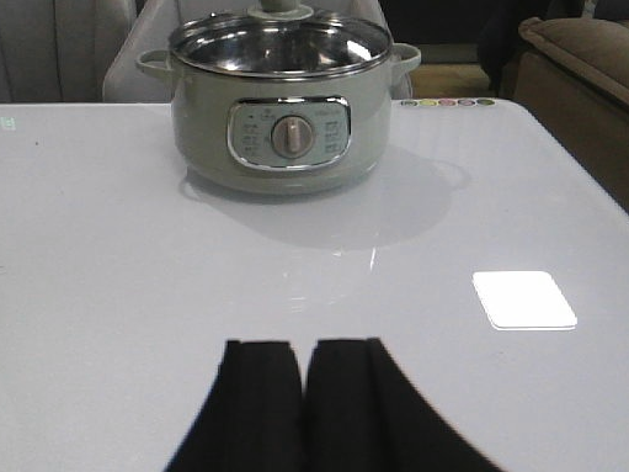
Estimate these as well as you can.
Looking at this photo, is the spot at <312, 247> or the spot at <143, 21> farther from where the picture was taken? The spot at <143, 21>
From the camera's point of view, is the spot at <216, 365> more than 100 cm away? Answer yes or no. No
Is the spot at <585, 144> located more distant from the camera compared to the spot at <337, 53>? Answer yes or no. Yes
What's the z-distance of the spot at <357, 407> from the camera? 10.0 cm
Let me know the depth of the spot at <468, 190>. 67.6 cm
Distance from the spot at <312, 247> to the spot at <585, 144>? 106.0 cm
